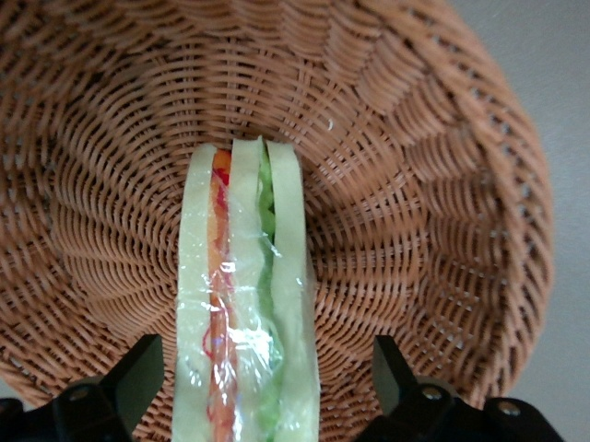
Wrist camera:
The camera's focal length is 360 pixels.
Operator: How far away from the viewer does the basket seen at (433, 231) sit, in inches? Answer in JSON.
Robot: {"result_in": 7.0}
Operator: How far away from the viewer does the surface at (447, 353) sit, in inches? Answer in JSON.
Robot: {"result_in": 7.0}
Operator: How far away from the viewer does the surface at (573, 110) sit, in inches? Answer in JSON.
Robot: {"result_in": 6.5}
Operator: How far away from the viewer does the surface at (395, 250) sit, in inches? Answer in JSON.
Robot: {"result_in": 7.3}
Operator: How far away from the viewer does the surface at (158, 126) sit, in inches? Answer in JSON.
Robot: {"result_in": 7.0}
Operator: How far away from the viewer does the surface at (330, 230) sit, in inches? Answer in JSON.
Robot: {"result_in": 7.2}
